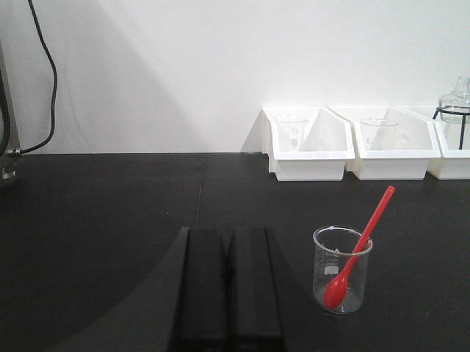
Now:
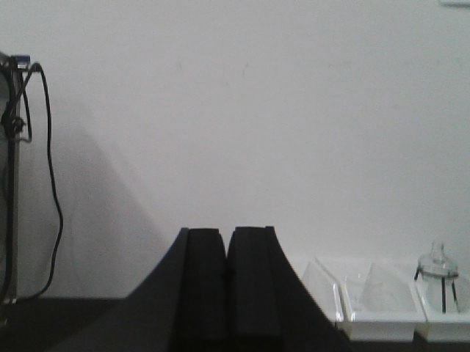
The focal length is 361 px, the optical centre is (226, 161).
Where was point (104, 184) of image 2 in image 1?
[95, 26]
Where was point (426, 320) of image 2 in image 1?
[441, 156]
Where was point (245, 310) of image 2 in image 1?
on the gripper
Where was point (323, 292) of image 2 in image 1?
[335, 133]
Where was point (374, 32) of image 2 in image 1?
out of view
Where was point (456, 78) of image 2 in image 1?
out of view
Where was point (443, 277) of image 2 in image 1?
[464, 114]
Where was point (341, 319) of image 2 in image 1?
[351, 158]
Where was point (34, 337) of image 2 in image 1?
[43, 179]
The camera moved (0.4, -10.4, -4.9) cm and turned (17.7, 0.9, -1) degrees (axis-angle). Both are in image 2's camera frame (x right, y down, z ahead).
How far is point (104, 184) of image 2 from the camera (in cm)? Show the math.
Match in image 1: (95, 26)
Lens distortion: small
Corrected for the turn = (95, 26) rotated by (-17.7, -0.9, 1) degrees = (98, 141)
Disparity in y = 141 - 184 = -43 px
Pixels from centre = 141 - 161 = -20 px
Depth = (focal length * move down - pixels from centre * move ahead) / disparity = (361 * (-10.4) - (-20) * (-4.9)) / (-43) = (-3754.4 - 98) / (-43) = -3852.4 / (-43) = 89.6 cm
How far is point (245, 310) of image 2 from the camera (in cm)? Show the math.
Match in image 1: it moves with the camera, so can't triangulate
Estimated depth: about 7.7 cm
